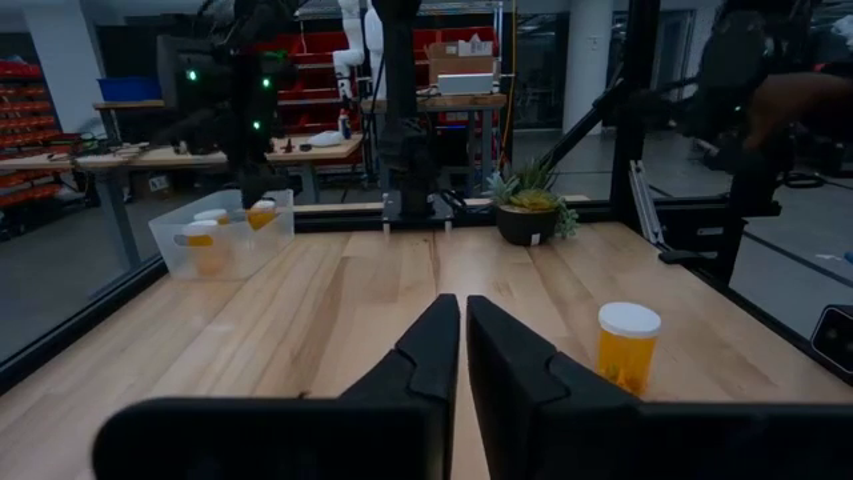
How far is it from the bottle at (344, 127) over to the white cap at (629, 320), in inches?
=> roughly 84.2in
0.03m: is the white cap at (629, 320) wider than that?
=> yes
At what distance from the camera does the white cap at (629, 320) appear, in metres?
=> That's 0.337m.
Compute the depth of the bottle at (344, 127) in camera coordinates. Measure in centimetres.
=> Somewhere near 227.4cm.
